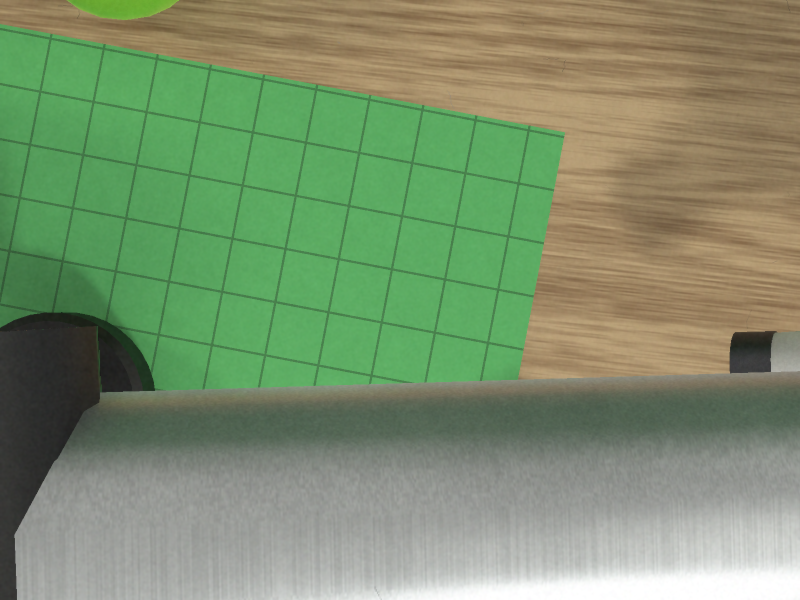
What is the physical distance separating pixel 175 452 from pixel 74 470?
0.016 meters

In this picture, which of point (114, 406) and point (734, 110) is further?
point (734, 110)

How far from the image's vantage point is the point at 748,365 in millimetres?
511

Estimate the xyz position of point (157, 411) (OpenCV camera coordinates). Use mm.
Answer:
(-40, 19, 200)

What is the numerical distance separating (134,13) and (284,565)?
0.421 m

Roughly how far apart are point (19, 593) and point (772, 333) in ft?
1.309

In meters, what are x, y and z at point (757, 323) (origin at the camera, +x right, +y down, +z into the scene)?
(0.178, 0.012, 0.600)

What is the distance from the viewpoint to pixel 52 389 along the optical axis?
0.622ft

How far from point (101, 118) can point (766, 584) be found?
0.468 meters

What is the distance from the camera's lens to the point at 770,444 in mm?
208

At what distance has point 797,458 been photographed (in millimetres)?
207

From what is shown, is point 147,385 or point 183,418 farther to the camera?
point 147,385

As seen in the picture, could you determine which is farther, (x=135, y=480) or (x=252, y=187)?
(x=252, y=187)

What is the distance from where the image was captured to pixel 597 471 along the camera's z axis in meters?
0.201

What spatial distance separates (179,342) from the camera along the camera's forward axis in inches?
23.57

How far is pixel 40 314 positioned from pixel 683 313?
311 millimetres

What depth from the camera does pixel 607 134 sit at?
0.600 metres

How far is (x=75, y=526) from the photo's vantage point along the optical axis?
0.606 feet

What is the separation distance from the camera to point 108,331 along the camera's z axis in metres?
0.569

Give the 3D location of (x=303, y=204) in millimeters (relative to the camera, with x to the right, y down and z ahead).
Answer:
(-48, -47, 599)

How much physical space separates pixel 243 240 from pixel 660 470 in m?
0.419
